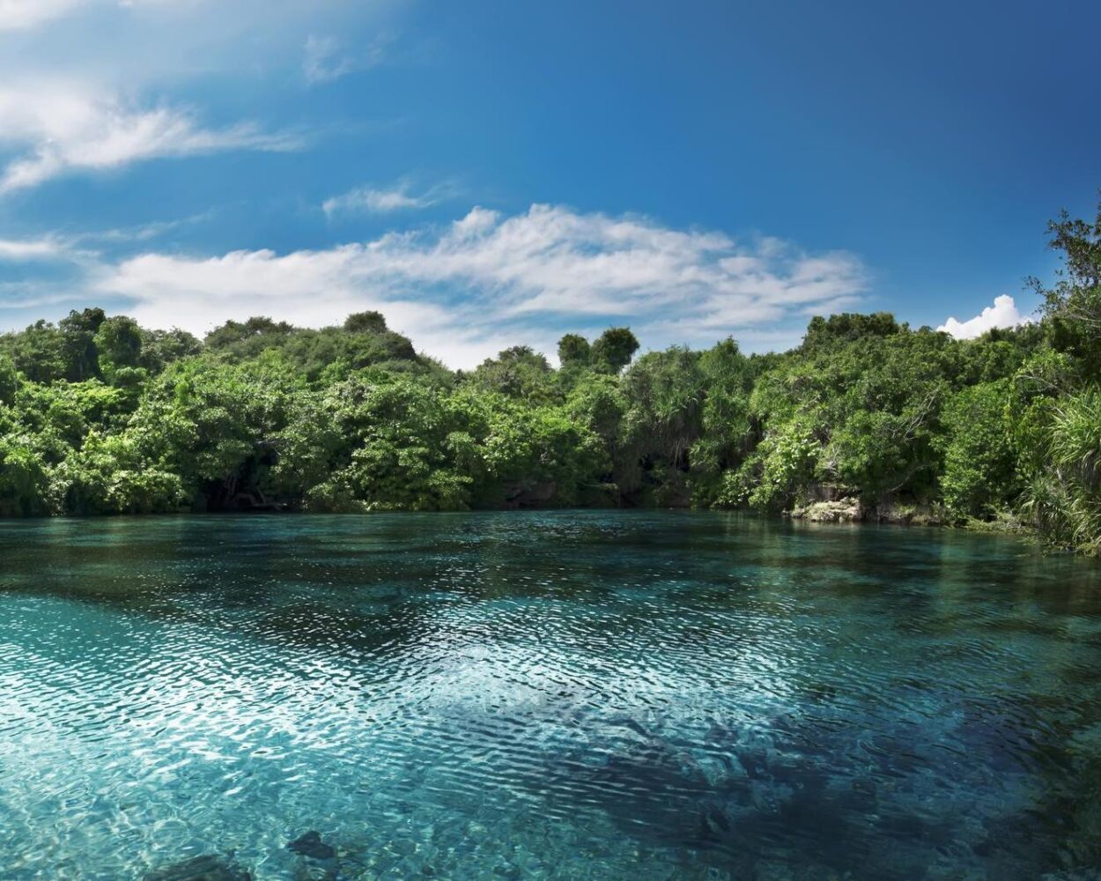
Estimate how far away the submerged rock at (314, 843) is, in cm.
552.0
